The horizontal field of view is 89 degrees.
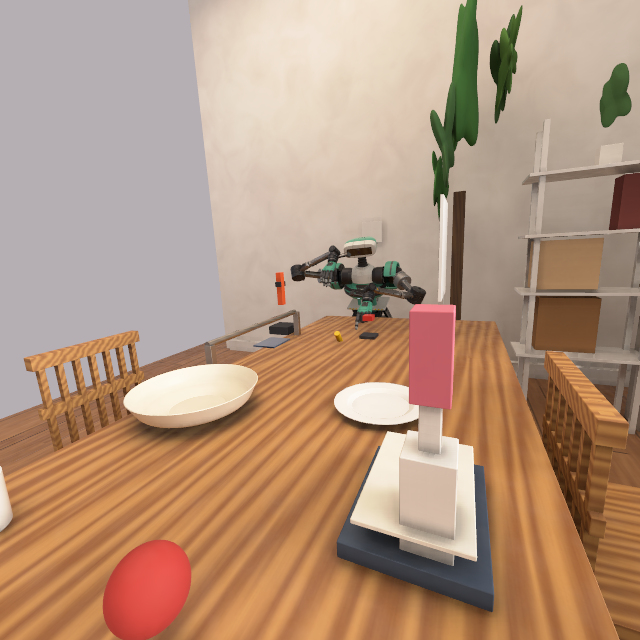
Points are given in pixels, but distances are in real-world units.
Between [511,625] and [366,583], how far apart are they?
0.169 meters

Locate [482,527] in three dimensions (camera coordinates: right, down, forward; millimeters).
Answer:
(238, 303, 472)

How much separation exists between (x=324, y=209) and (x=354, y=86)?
3.664ft

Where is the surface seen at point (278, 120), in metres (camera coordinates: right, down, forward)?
(-0.433, -2.080, 3.363)

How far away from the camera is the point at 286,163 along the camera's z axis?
134.80 inches

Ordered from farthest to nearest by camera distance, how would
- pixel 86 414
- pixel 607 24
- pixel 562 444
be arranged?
1. pixel 607 24
2. pixel 86 414
3. pixel 562 444

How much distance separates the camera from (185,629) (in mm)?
385

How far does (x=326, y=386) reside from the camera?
106.7 cm

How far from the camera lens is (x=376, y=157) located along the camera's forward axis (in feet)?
10.008

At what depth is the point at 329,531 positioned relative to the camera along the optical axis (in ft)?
1.676

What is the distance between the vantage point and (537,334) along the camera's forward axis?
2.131 metres

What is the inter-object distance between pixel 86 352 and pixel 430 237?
2.755 metres

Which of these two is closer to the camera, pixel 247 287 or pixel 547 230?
pixel 547 230

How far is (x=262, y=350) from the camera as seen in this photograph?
1511mm

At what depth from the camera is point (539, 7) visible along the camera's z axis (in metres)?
2.382

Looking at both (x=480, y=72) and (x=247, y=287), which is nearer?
(x=480, y=72)

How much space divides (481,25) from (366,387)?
3164 millimetres

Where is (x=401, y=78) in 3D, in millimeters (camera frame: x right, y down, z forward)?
(716, -2122, 2834)

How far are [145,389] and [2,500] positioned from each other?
43.7 centimetres

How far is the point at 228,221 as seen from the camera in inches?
152.34

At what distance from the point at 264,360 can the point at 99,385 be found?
27.71 inches

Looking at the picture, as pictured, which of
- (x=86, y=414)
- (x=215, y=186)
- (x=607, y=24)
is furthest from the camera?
(x=215, y=186)

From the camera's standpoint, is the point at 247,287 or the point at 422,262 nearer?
the point at 422,262
